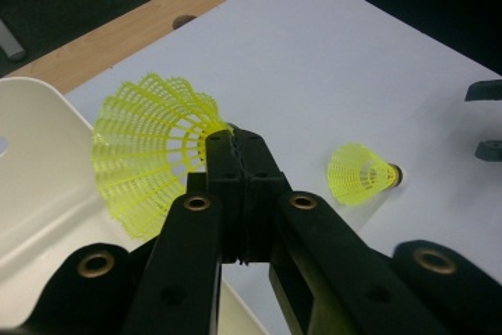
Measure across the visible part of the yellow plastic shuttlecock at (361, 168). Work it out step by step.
Real size ≈ 6.0 cm
Endpoints: (329, 184), (382, 159)
Size in pixels = √((382 − 329)² + (184 − 159)²) = 59 px
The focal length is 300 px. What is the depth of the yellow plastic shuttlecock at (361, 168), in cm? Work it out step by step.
Depth = focal length × real size ÷ size in pixels = 300 × 6.0 ÷ 59 = 30.5 cm
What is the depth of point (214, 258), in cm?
6.1
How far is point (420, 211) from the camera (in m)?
0.34
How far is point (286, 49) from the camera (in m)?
0.44
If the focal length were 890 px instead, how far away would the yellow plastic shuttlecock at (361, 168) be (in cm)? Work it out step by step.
Depth = focal length × real size ÷ size in pixels = 890 × 6.0 ÷ 59 = 90.5 cm
